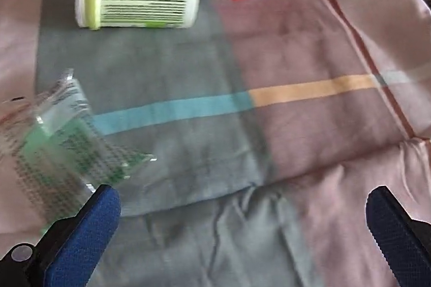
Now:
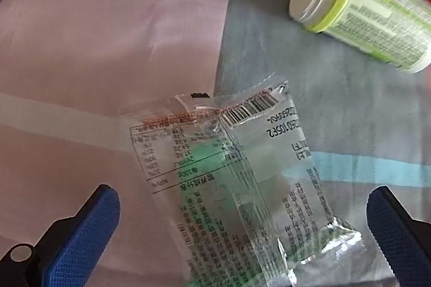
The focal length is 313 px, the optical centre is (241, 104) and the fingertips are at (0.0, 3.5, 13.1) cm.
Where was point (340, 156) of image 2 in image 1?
[137, 109]
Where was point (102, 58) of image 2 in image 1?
out of view
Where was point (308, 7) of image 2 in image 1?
[78, 14]
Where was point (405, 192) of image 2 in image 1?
[218, 119]
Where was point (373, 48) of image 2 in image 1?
[143, 20]
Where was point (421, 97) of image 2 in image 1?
[217, 41]
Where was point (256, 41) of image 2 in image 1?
[60, 52]
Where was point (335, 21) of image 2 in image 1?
[98, 14]
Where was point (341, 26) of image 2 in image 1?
[107, 16]
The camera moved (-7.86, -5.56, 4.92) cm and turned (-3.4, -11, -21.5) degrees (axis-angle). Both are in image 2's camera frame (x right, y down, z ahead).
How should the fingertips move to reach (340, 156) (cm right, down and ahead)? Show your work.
Same point in image 1: (137, 109)
Lens distortion: small
Without the rotation = (137, 109) rotated by (3.4, 11, 21.5) degrees = (207, 65)
Disparity in x = 207 − 340 = -133 px
Pixels from centre = 207 − 241 = -34 px
Depth = (focal length × move right − pixels from centre × move ahead) ÷ disparity = (313 × (-7.86) − (-34) × 4.92) ÷ (-133) = (-2460.18 − (-167.28)) ÷ (-133) = -2292.9 ÷ (-133) = 17.2 cm
Right of the camera ≈ 5.7 cm
Down from the camera ≈ 3.0 cm
Offset = (right, down, depth) − fingertips = (5.7, 3.0, 17.2) − (0.0, 3.5, 13.1) = (5.7, -0.5, 4.1) cm
Would the fingertips close on that exact spot? no
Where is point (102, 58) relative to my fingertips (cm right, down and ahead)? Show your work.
Same point in image 1: out of view, so can't triangulate
Depth ≈ 14.2 cm
Right of the camera ≈ -6.8 cm
Down from the camera ≈ -2.3 cm
Offset = (right, down, depth) − fingertips = (-6.8, -2.3, 14.2) − (0.0, 3.5, 13.1) = (-6.8, -5.8, 1.1) cm
Would the fingertips close on that exact spot? no
